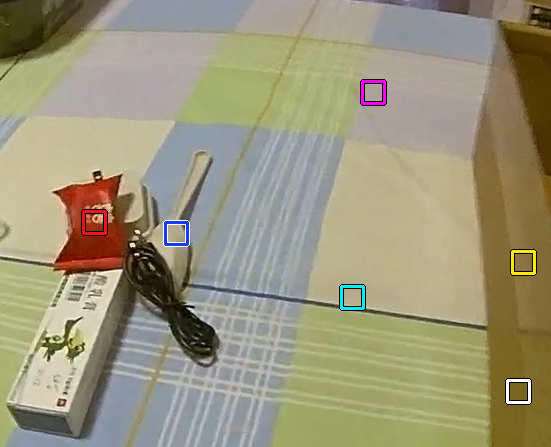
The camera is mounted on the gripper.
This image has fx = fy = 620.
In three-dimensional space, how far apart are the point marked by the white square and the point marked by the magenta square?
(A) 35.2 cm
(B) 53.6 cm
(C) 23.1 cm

(A)

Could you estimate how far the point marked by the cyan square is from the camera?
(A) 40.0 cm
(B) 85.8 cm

(A)

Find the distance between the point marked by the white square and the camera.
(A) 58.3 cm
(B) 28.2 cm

(B)

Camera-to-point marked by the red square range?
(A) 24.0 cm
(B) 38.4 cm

(B)

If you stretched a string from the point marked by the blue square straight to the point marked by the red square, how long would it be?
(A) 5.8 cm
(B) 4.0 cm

(A)

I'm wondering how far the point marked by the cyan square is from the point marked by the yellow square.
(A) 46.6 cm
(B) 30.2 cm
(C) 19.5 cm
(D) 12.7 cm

(D)

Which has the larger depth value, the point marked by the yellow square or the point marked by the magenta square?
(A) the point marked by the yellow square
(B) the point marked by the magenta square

(B)

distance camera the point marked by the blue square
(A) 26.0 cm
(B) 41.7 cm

(B)

